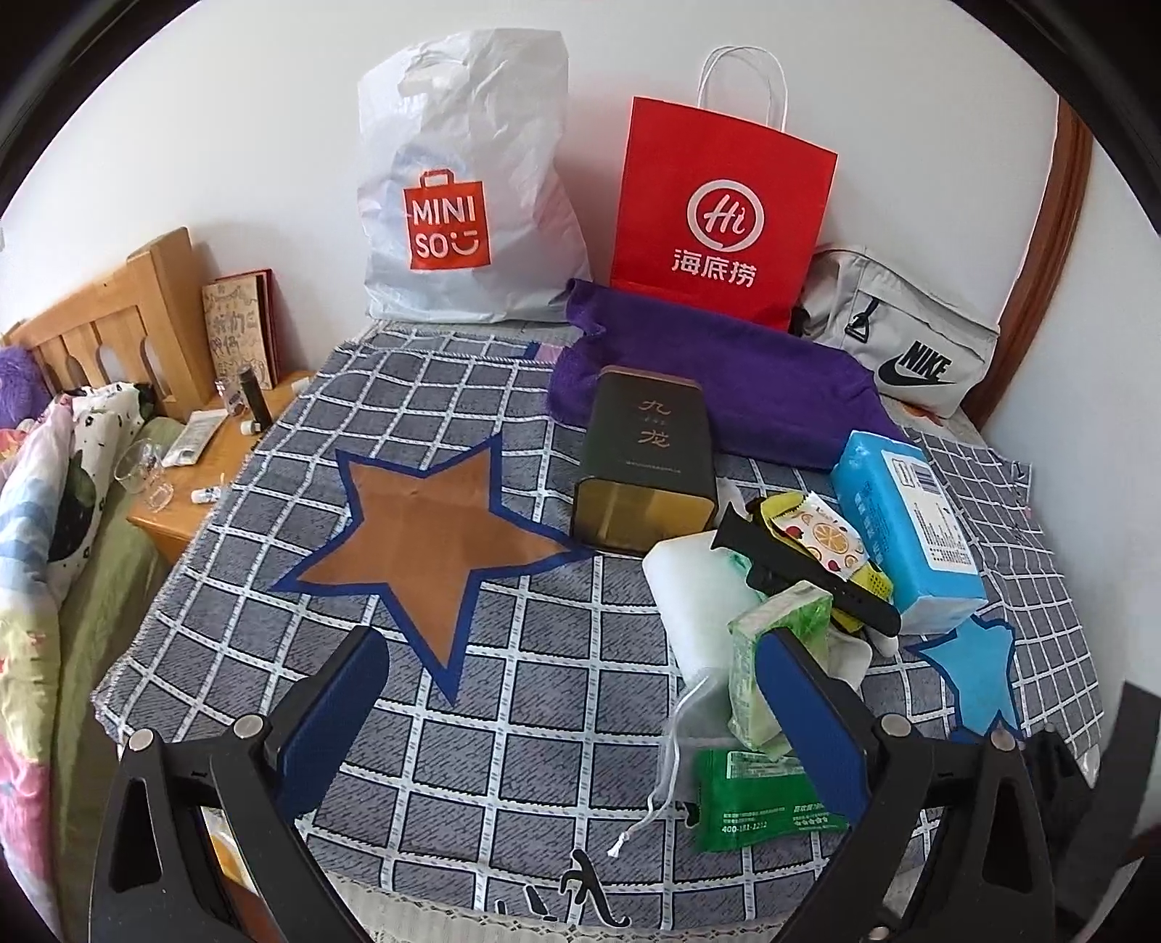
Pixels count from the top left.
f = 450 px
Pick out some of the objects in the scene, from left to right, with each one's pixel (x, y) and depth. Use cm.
1. brown star: [426, 542]; 26.6 cm
2. dark green tea box: [646, 477]; 23.8 cm
3. white drawstring pouch: [696, 588]; 22.5 cm
4. red paper bag: [718, 212]; 38.2 cm
5. green wet wipes pack: [747, 799]; 17.4 cm
6. purple cloth: [770, 394]; 42.0 cm
7. yellow snack package: [806, 523]; 25.3 cm
8. blue cardboard box: [888, 489]; 26.7 cm
9. white Nike bag: [926, 349]; 42.2 cm

